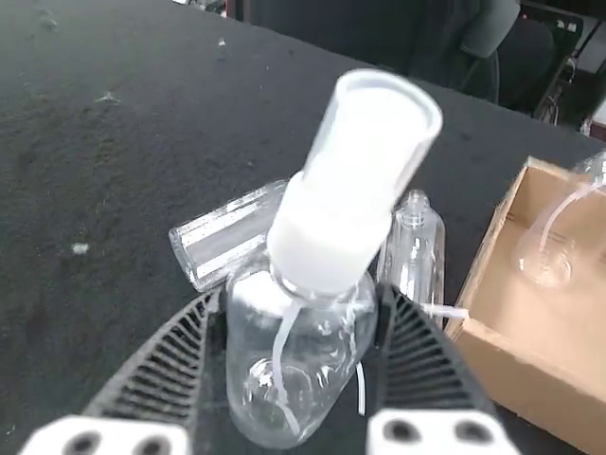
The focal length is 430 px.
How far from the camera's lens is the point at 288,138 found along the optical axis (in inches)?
13.44

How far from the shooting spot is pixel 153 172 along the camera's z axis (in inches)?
12.45

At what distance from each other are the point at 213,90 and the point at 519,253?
0.896 feet

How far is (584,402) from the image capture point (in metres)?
0.195

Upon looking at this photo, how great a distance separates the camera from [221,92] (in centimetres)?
37.3

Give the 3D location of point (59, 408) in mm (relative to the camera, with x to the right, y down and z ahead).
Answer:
(-123, 96, 223)

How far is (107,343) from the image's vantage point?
243 millimetres

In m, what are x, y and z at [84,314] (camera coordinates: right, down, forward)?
(-0.125, 0.054, 0.253)

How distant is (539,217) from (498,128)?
0.343ft

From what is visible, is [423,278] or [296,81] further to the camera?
[296,81]

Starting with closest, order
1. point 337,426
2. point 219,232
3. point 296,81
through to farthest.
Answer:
point 337,426 → point 219,232 → point 296,81

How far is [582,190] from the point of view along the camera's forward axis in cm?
26.0

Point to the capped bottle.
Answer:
[285,380]

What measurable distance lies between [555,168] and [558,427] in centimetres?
16.2

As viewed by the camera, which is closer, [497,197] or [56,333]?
[56,333]

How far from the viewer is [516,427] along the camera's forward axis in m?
0.228

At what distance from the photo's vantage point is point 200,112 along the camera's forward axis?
357 mm

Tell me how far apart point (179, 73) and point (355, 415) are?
318 millimetres
